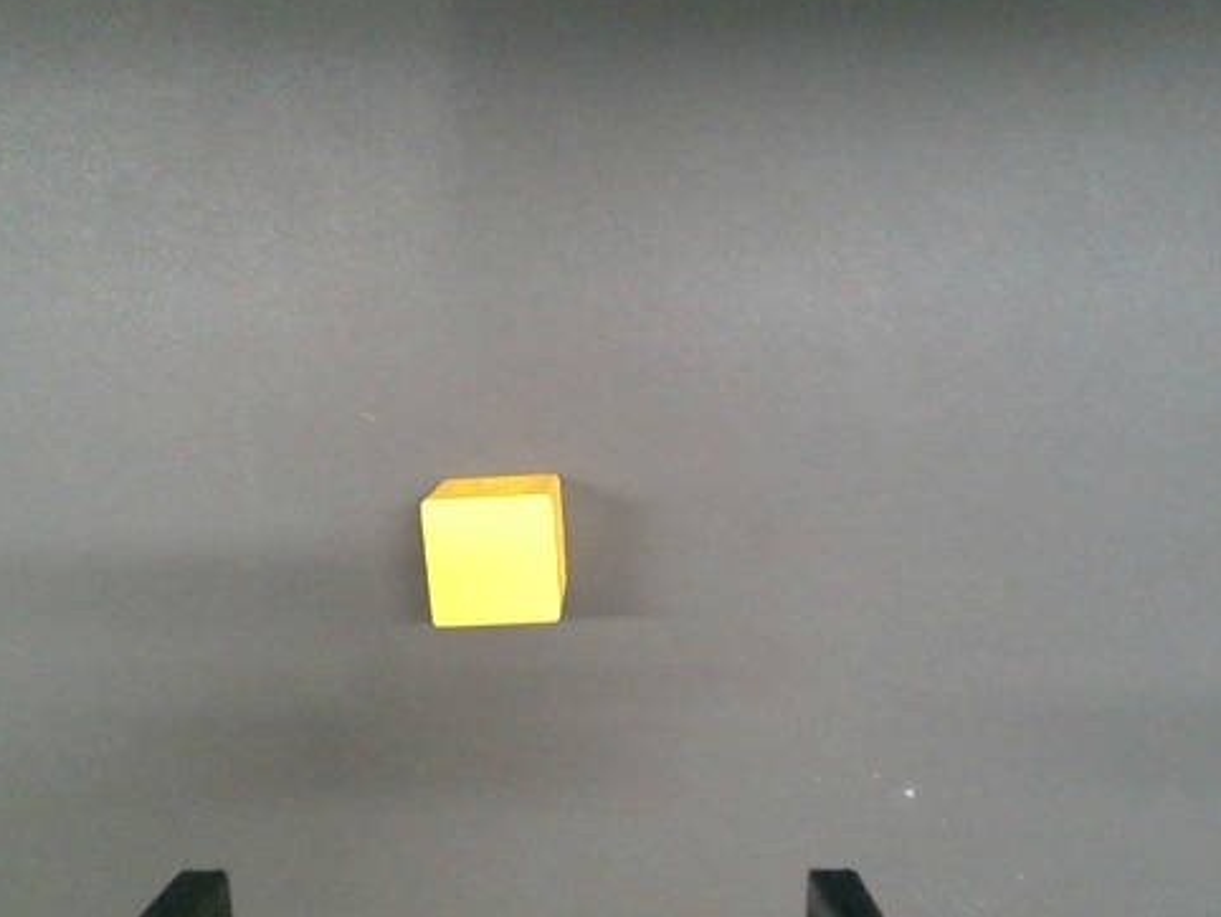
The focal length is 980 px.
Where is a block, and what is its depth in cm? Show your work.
Location: (492, 530)
Edge pixels: (426, 556), (562, 546)
Span in pixels = sqrt((562 - 426)^2 + (556 - 546)^2) = 136 px
Real span: about 5.0 cm
Distance from the camera = focal length * real span / span in pixels = 980 * 5.0 / 136 = 36.0 cm
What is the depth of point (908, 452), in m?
0.40
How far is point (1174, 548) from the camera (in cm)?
40.3
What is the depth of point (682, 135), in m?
0.38
